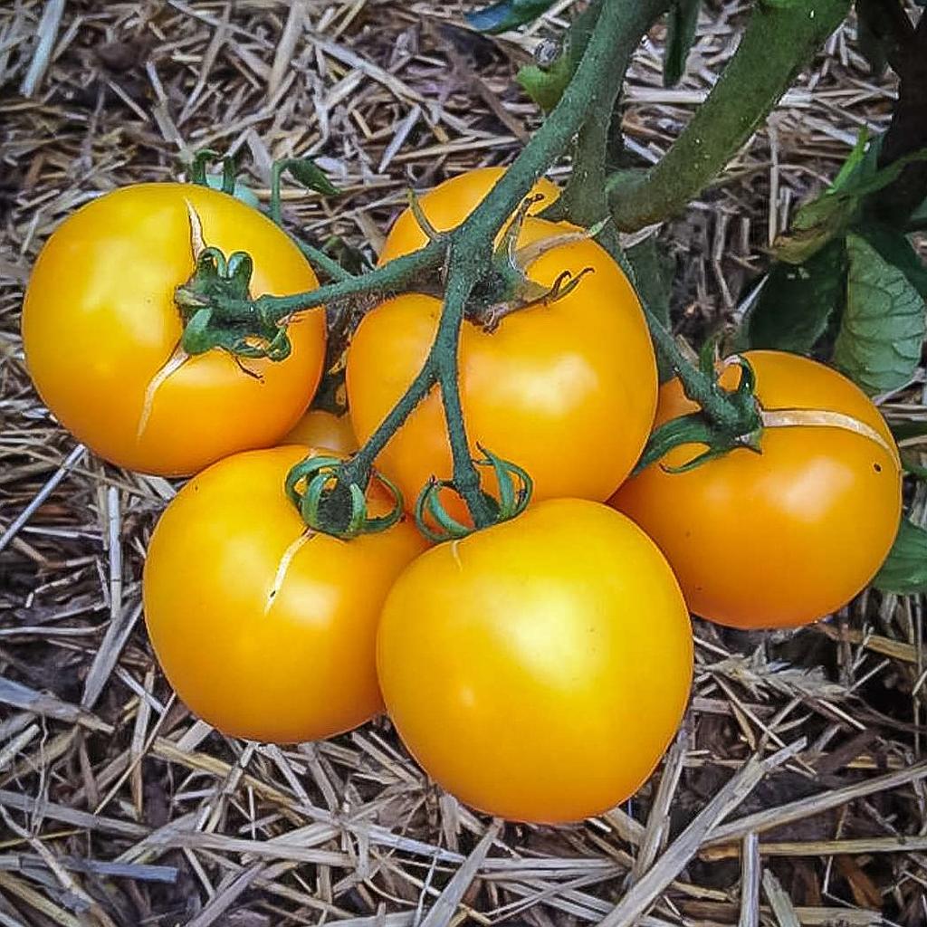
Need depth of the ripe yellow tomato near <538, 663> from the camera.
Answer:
37.2 cm
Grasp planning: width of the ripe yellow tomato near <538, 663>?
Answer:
6.5 cm
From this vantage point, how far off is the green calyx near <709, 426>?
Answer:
41.8 cm
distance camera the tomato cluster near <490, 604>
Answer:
37.3 cm
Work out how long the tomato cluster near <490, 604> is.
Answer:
17.9 cm
